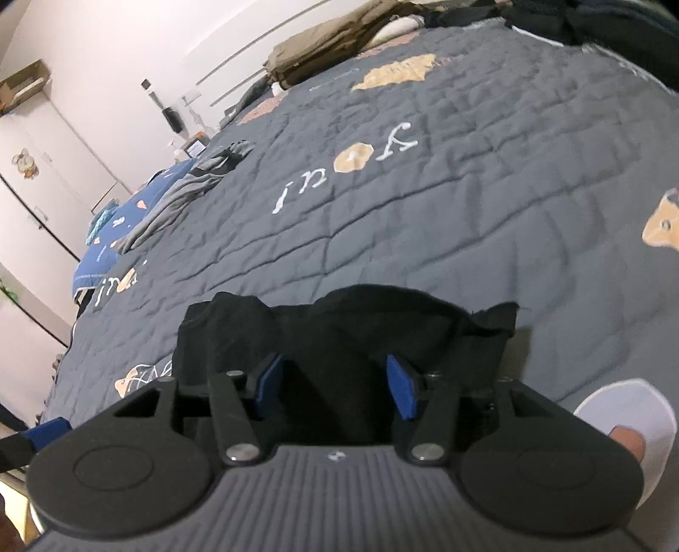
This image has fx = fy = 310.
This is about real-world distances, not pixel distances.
Query: what is distance between pixel (544, 312) and pixel (448, 75)
A rough figure will do.
Result: About 476mm.
Query: Check if pixel (298, 298) is closer to camera than pixel (338, 103). Answer yes or no.
Result: Yes.
Query: How long would a straight line from pixel (456, 298) to pixel (526, 85) be? A rough figure will do.
Result: About 334mm.
